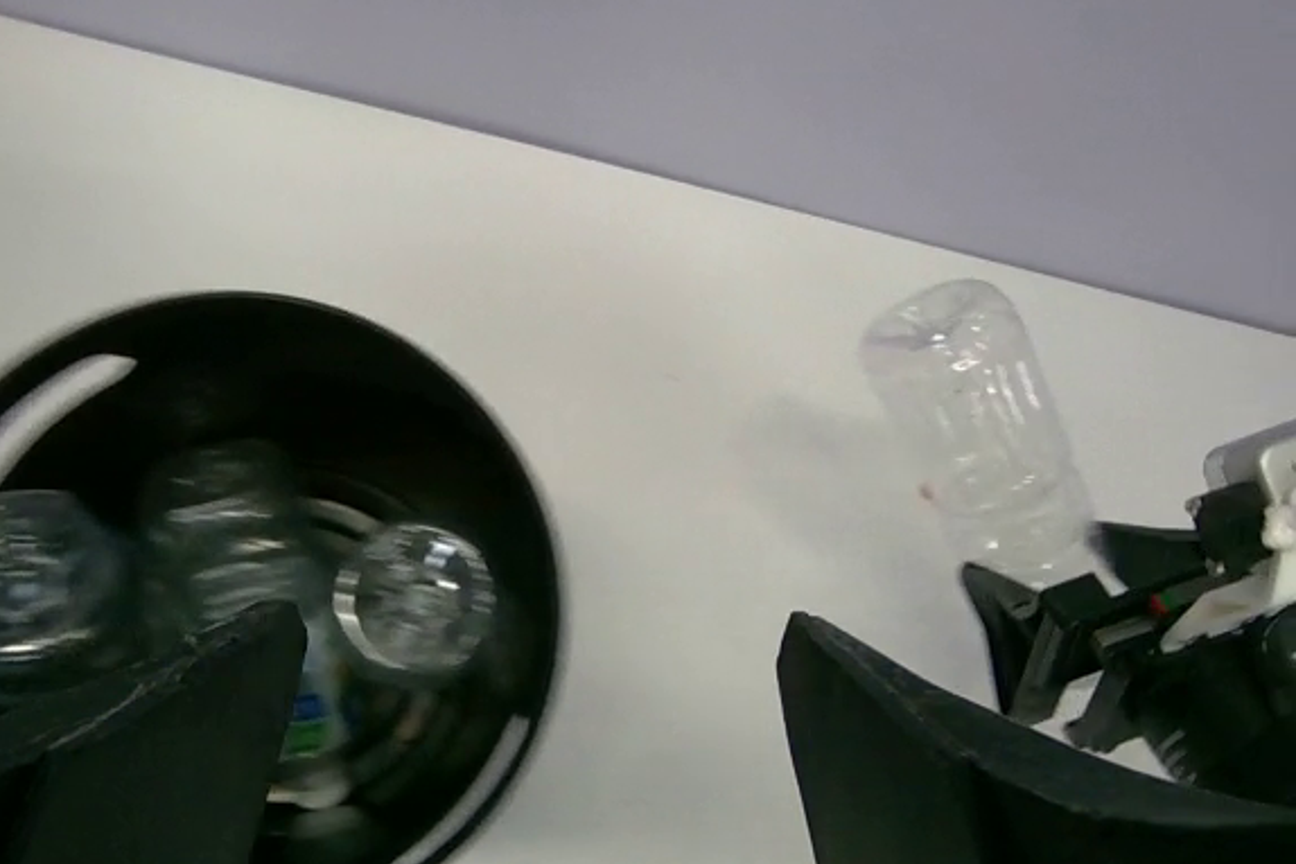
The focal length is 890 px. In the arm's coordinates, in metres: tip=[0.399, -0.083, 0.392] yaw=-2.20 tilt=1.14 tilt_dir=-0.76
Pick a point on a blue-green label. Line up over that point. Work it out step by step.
Blue-green label: at (314, 725)
Going straight down, the gripper lands at: (425, 681)
Gap right in the image ≈ -0.036 m
Gap up in the image ≈ -0.014 m
Image right, in the arm's axes = (cos(yaw), sin(yaw)) = (cos(-2.20), sin(-2.20)) = (-0.589, -0.808)
Image up, in the arm's axes = (-sin(yaw), cos(yaw)) = (0.808, -0.589)
Move = gap right * image right + gap up * image up = -0.036 * (-0.589, -0.808) + (-0.014) * (0.808, -0.589) = (0.010, 0.037) m
Target = tip + move = (0.399, -0.083) + (0.010, 0.037) = (0.409, -0.046) m
Distance to move = sqrt(0.010^2 + 0.037^2) = 0.038 m
Already lined up (within 0.02 m)? 0.038 >= 0.02, so no
